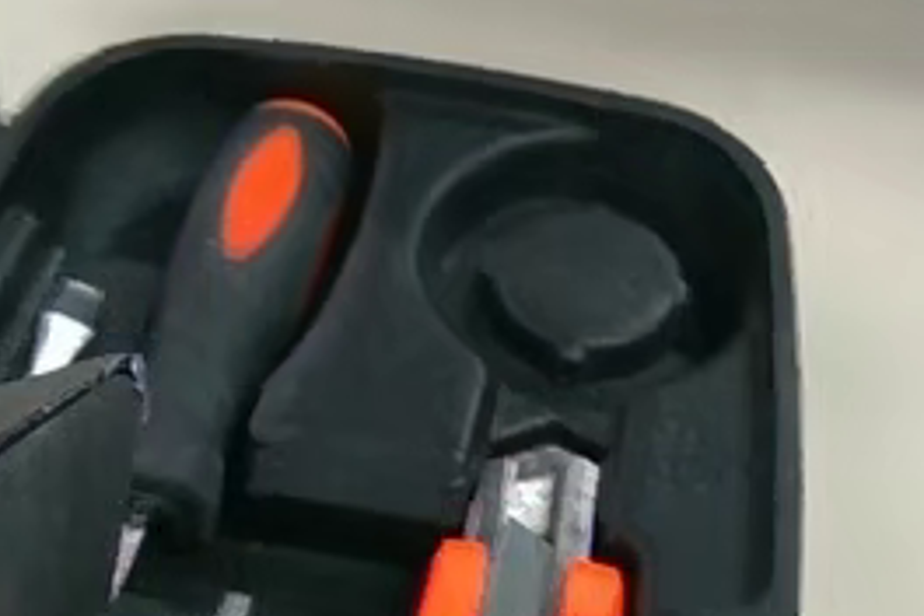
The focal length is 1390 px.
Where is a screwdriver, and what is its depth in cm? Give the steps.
Position in the image: (253, 246)
Edges: (151, 327), (269, 372)
Span in pixels = √((269 - 151)² + (372 - 327)²) = 126 px
Real span ≈ 2.1 cm
Distance from the camera = focal length × real span / span in pixels = 1390 × 2.1 / 126 = 23.2 cm
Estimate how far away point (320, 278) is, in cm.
23.9
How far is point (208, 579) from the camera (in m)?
0.208
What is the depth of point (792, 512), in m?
0.200
